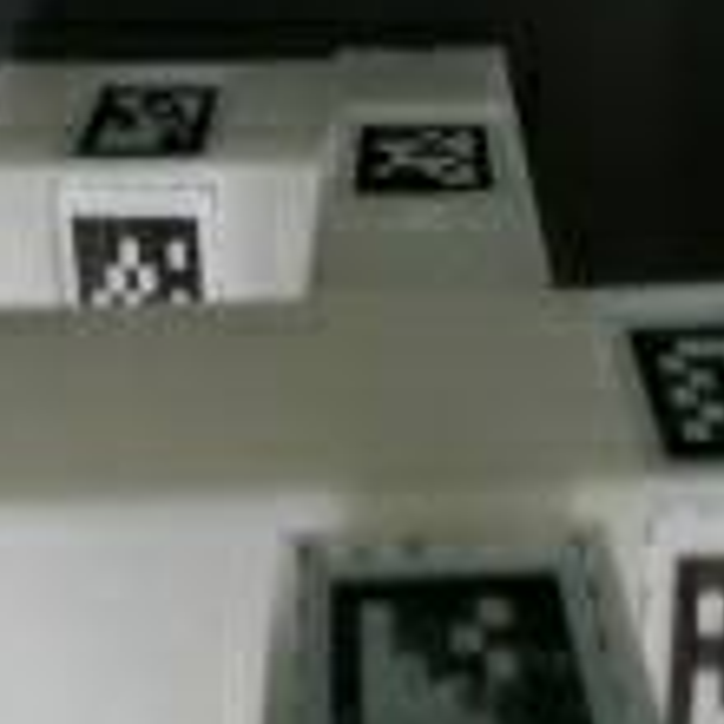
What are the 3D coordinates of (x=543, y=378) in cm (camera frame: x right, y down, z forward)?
(1.9, 0.1, 11.0)

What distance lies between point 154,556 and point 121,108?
0.09 meters

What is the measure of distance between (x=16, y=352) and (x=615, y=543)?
6.4 cm

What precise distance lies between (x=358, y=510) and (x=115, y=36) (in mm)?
110

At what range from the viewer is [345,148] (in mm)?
159

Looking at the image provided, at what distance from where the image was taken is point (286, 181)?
6.40 inches

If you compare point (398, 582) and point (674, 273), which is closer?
point (398, 582)

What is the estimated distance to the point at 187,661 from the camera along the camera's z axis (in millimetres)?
100

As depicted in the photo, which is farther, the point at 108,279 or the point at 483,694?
the point at 108,279

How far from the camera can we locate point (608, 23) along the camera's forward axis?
0.618 feet

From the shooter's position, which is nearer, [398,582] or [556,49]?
[398,582]

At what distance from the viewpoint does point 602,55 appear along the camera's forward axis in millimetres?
190

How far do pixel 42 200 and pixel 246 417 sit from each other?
0.07m

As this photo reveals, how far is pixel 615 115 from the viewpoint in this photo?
0.630ft

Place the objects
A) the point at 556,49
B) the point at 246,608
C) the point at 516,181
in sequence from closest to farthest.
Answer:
the point at 246,608 < the point at 516,181 < the point at 556,49

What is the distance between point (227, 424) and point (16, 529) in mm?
20

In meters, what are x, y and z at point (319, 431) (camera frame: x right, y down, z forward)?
(-0.004, 0.004, 0.104)

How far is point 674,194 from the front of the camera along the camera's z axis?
0.20 metres

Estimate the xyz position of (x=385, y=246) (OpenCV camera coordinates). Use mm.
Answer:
(3, -9, 139)

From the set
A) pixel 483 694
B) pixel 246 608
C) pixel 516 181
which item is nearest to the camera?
pixel 483 694

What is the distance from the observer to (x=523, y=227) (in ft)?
0.47

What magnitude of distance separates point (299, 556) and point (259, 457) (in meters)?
0.02

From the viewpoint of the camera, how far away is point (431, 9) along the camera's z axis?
0.19 m
